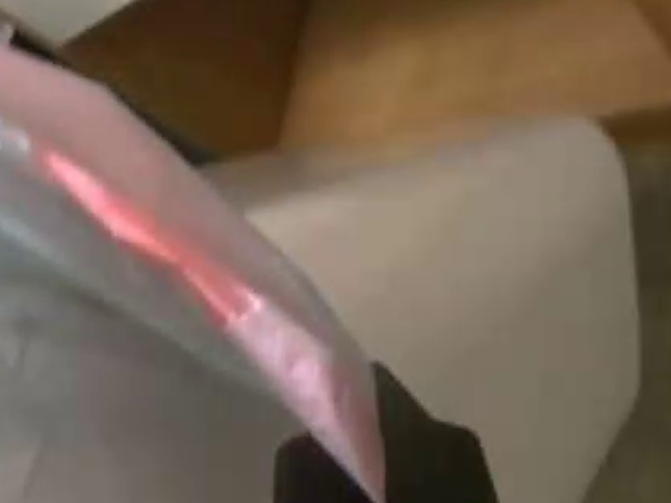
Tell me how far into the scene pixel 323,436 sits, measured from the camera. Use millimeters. 124 mm.
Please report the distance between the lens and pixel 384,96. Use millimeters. 618 mm.
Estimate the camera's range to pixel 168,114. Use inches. 24.8 in.
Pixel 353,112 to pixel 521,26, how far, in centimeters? 15.5 cm.
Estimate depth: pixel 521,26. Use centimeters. 53.4 cm.
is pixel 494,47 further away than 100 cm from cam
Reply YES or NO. NO.
